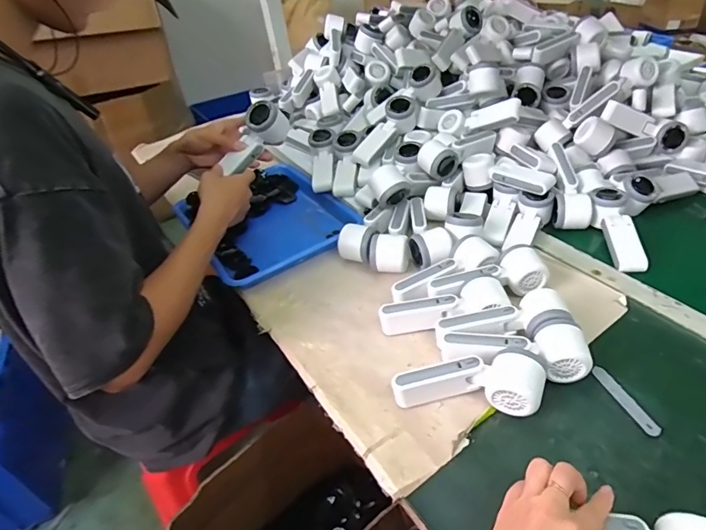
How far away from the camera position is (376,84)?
103.9 cm

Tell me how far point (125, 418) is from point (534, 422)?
58.3 centimetres

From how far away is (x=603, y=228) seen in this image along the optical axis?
27.26 inches

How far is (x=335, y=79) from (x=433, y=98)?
0.282 m

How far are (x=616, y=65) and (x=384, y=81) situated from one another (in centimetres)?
49.8

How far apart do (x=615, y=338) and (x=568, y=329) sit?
9.1 centimetres

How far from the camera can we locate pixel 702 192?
755 mm

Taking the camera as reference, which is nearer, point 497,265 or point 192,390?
point 497,265

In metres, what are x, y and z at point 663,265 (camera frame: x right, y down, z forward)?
(0.605, 0.001, 0.825)

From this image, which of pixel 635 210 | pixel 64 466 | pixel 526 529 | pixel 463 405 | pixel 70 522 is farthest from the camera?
pixel 64 466

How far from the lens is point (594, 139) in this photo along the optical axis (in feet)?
2.547

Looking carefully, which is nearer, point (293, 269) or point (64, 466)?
point (293, 269)

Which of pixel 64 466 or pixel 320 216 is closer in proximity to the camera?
pixel 320 216

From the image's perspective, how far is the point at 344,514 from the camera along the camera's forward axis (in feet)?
3.213

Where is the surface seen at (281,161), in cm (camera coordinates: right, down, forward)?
(-15.6, -23.5, 105.3)

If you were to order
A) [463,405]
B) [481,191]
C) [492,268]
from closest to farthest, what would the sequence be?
[463,405], [492,268], [481,191]

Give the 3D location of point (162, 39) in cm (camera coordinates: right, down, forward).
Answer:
(-83.2, -100.0, 210.6)

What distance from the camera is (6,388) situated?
115.1 cm

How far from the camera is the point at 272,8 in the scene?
1.174 m

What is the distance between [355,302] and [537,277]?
0.261 m

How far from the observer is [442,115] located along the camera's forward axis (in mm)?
904

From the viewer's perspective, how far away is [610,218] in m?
0.679

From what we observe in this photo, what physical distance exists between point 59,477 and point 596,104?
5.581 feet
